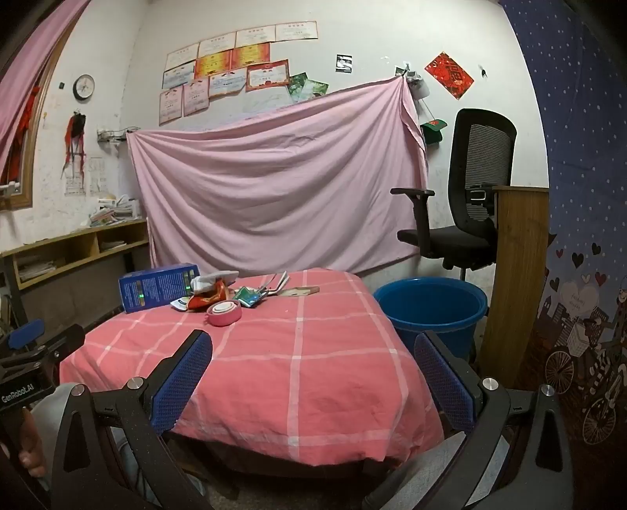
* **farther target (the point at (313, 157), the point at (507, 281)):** point at (313, 157)
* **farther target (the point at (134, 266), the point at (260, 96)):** point at (134, 266)
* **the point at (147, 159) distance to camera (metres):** 1.19
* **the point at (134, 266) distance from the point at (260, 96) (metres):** 1.46
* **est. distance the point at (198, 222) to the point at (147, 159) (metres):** 0.59
